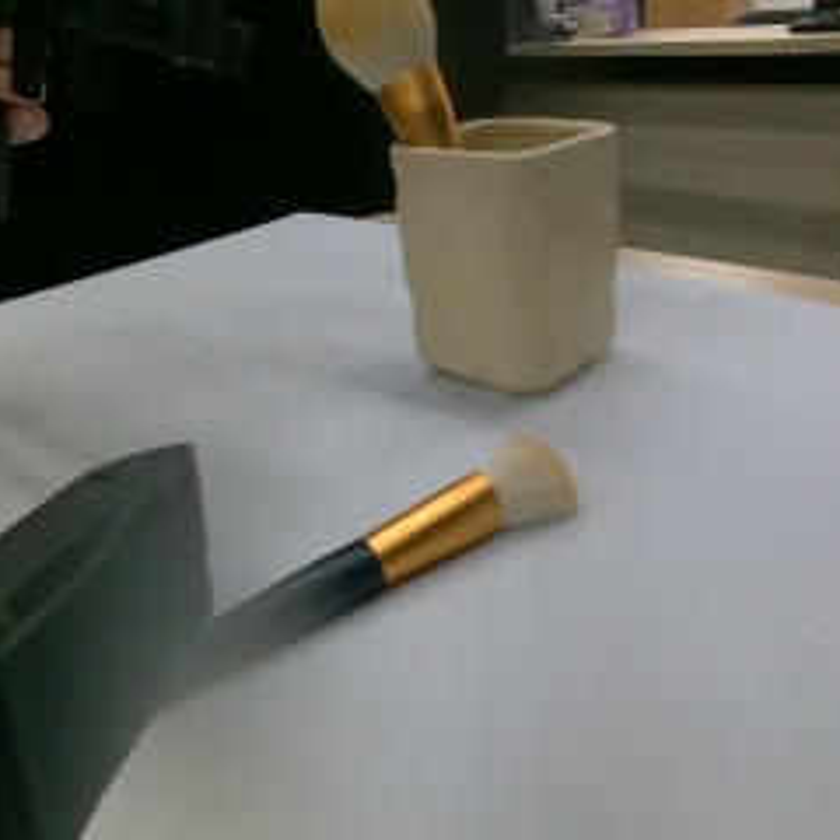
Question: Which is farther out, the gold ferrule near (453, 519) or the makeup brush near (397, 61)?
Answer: The makeup brush.

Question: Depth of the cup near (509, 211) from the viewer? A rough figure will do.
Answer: About 30 centimetres.

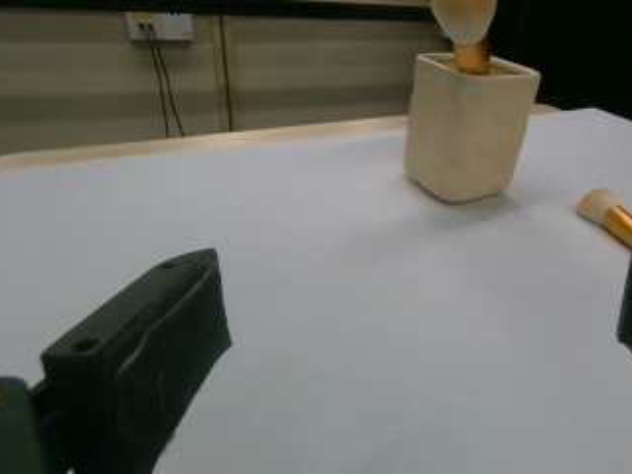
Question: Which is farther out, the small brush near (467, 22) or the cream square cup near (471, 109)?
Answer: The cream square cup.

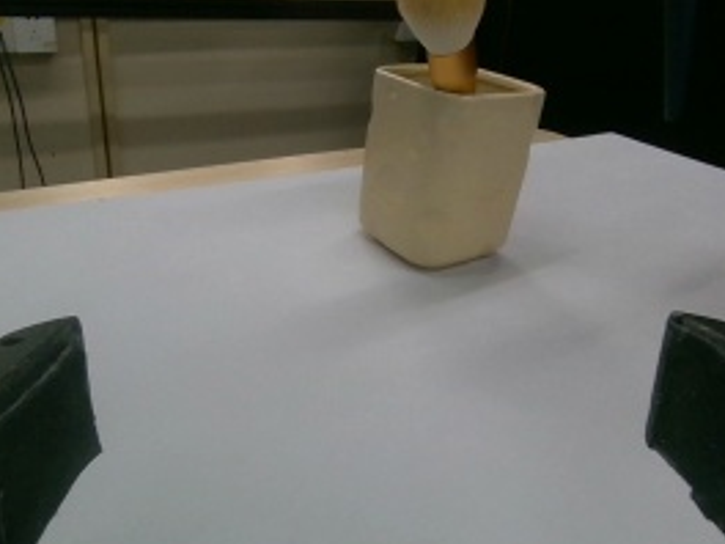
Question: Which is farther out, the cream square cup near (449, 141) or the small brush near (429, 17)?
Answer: The cream square cup.

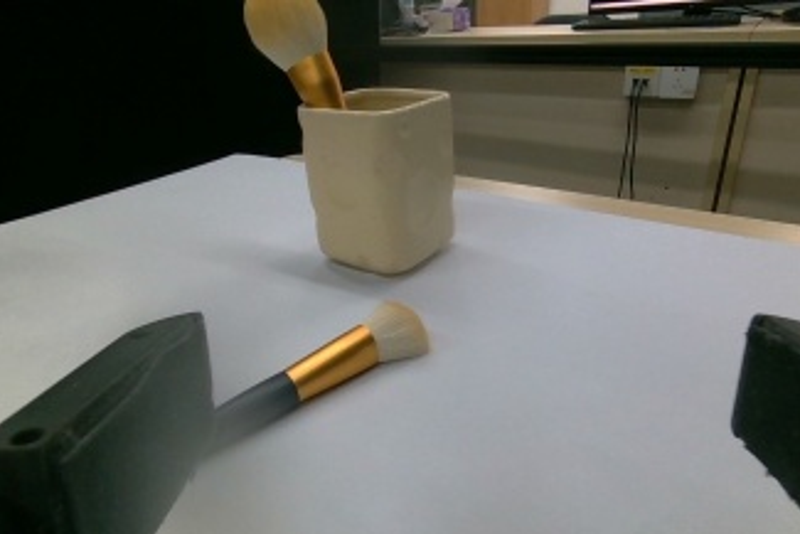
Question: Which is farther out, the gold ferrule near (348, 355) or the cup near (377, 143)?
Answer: The cup.

